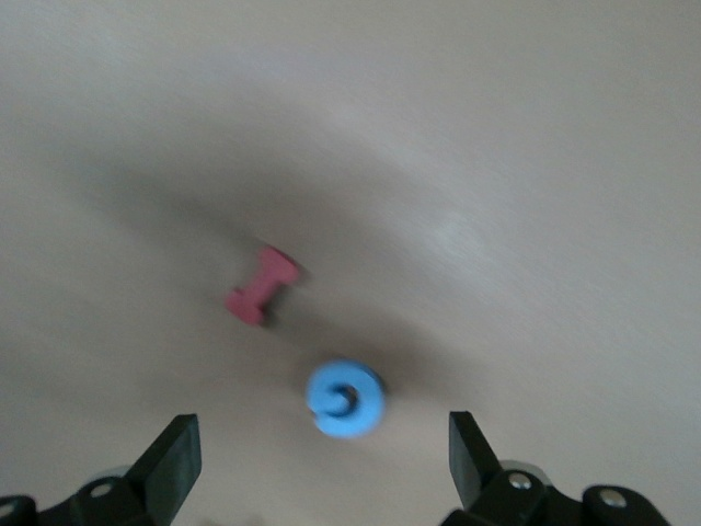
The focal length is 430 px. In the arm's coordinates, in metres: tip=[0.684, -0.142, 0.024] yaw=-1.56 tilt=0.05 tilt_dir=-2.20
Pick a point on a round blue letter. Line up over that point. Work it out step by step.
Round blue letter: pixel (345, 399)
Spot straight below the gripper: (325, 394)
Offset right in the picture ≈ 0.008 m
Offset up in the picture ≈ -0.003 m
Picture right, in the arm's axes = (cos(yaw), sin(yaw)) = (cos(-1.56), sin(-1.56)) = (0.011, -1.000)
Picture up, in the arm's axes = (-sin(yaw), cos(yaw)) = (1.000, 0.011)
Move = offset right * picture right + offset up * picture up = 0.008 * (0.011, -1.000) + (-0.003) * (1.000, 0.011) = (-0.003, -0.008) m
Target = tip + move = (0.684, -0.142) + (-0.003, -0.008) = (0.681, -0.150) m
Distance to move = sqrt((-0.003)^2 + (-0.008)^2) = 0.009 m
Lined up before moving (within 0.02 m)? 0.009 < 0.02, so yes
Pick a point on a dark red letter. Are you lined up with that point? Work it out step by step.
Dark red letter: pixel (263, 286)
Spot straight below the gripper: (325, 394)
Offset right in the picture ≈ -0.025 m
Offset up in the picture ≈ 0.048 m
Picture right, in the arm's axes = (cos(yaw), sin(yaw)) = (cos(-1.56), sin(-1.56)) = (0.011, -1.000)
Picture up, in the arm's axes = (-sin(yaw), cos(yaw)) = (1.000, 0.011)
Move = offset right * picture right + offset up * picture up = -0.025 * (0.011, -1.000) + 0.048 * (1.000, 0.011) = (0.048, 0.026) m
Target = tip + move = (0.684, -0.142) + (0.048, 0.026) = (0.732, -0.116) m
Distance to move = sqrt(0.048^2 + 0.026^2) = 0.055 m
Lined up (within 0.02 m)? 0.055 >= 0.02, so no
